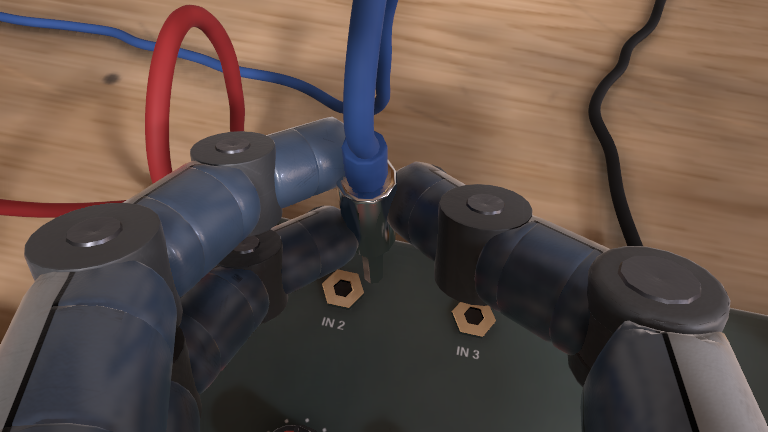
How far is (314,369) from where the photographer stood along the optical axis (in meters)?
0.164

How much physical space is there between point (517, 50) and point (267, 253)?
245mm

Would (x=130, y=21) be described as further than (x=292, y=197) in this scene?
Yes

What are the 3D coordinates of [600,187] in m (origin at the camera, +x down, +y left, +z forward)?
(-0.014, -0.106, 0.258)

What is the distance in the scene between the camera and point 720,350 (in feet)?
0.232

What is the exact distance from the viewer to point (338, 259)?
0.125 metres

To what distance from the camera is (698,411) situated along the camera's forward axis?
0.199 feet

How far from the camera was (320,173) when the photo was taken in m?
0.111

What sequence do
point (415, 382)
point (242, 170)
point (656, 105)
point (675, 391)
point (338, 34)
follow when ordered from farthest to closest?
point (338, 34)
point (656, 105)
point (415, 382)
point (242, 170)
point (675, 391)

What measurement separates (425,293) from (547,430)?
0.181 feet

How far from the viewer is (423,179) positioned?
4.54 inches

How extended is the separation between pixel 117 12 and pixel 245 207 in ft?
0.940

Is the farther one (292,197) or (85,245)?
(292,197)

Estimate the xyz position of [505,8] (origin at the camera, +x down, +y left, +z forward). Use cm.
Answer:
(-12.9, -7.6, 32.8)

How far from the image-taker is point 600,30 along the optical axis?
320 millimetres

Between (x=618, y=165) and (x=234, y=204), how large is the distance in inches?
8.40

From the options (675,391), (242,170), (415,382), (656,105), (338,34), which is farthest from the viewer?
(338,34)

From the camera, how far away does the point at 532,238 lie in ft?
0.309

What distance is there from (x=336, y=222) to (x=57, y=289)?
0.068 m

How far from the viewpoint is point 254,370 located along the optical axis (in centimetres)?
16.3

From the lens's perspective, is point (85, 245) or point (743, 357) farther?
point (743, 357)

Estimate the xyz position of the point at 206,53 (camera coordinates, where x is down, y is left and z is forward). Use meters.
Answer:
(-0.092, 0.101, 0.300)

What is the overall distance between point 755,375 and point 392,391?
0.376 ft
